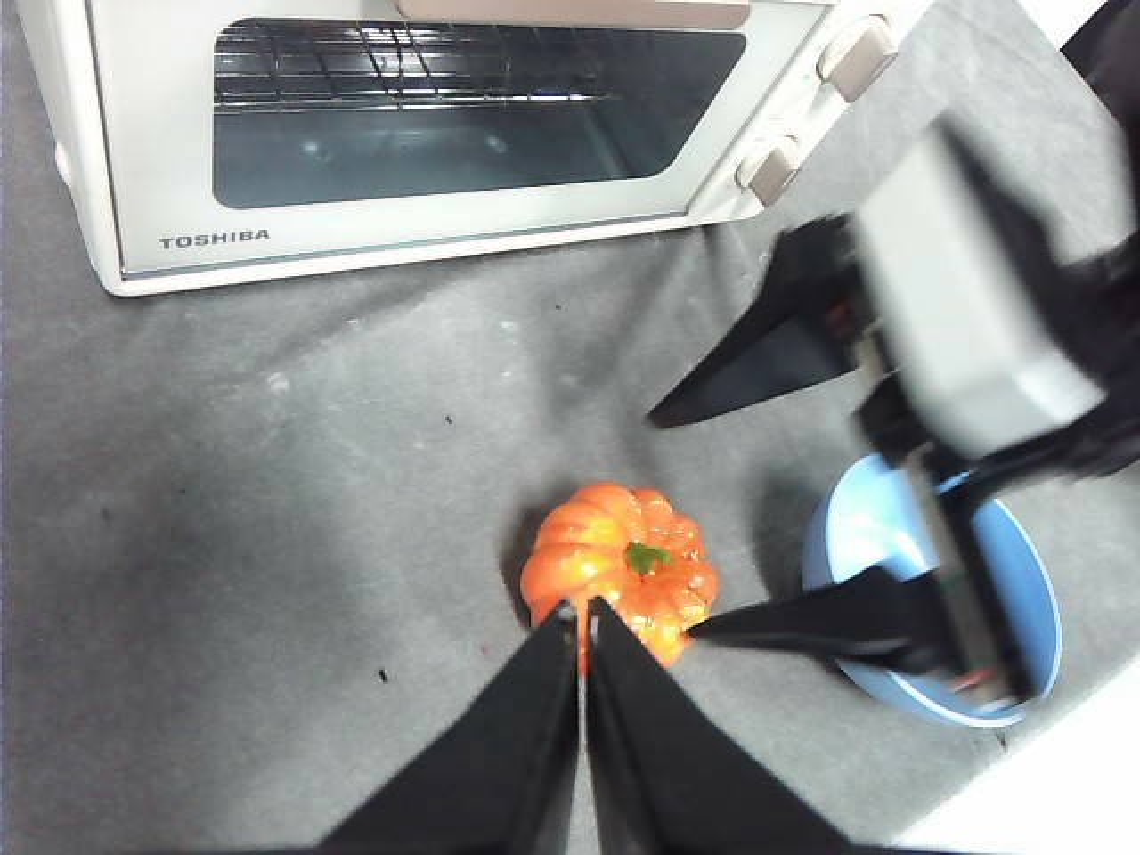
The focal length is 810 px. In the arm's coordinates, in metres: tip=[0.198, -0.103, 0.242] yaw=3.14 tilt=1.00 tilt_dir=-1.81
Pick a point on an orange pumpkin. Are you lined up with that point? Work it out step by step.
Orange pumpkin: at (615, 544)
Going straight down, the gripper lands at: (388, 836)
Error right in the picture: about 0.073 m
Error up in the picture: about 0.104 m
Picture right, in the arm's axes = (cos(yaw), sin(yaw)) = (cos(3.14), sin(3.14)) = (-1.000, 0.002)
Picture up, in the arm's axes = (-sin(yaw), cos(yaw)) = (-0.002, -1.000)
Move = error right * picture right + error up * picture up = 0.073 * (-1.000, 0.002) + 0.104 * (-0.002, -1.000) = (-0.073, -0.104) m
Goal = tip + move = (0.198, -0.103) + (-0.073, -0.104) = (0.125, -0.207) m
Distance to move = sqrt((-0.073)^2 + (-0.104)^2) = 0.127 m
Lined up (within 0.02 m)? 0.127 >= 0.02, so no
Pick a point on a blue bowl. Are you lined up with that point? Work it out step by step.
Blue bowl: at (868, 524)
Going straight down, the gripper lands at: (388, 836)
Error right in the picture: about 0.246 m
Error up in the picture: about 0.165 m
Picture right, in the arm's axes = (cos(yaw), sin(yaw)) = (cos(3.14), sin(3.14)) = (-1.000, 0.002)
Picture up, in the arm's axes = (-sin(yaw), cos(yaw)) = (-0.002, -1.000)
Move = error right * picture right + error up * picture up = 0.246 * (-1.000, 0.002) + 0.165 * (-0.002, -1.000) = (-0.246, -0.165) m
Goal = tip + move = (0.198, -0.103) + (-0.246, -0.165) = (-0.048, -0.268) m
Distance to move = sqrt((-0.246)^2 + (-0.165)^2) = 0.296 m
Lined up (within 0.02 m)? 0.296 >= 0.02, so no
